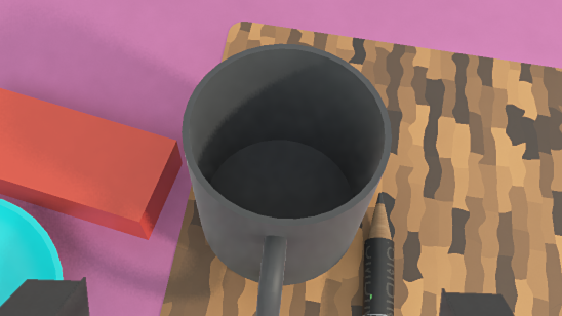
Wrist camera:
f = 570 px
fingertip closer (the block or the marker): The marker
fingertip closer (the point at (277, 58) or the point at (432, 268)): The point at (277, 58)
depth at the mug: 341 mm
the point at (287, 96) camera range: 306 mm
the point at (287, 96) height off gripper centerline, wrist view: Up 15 mm
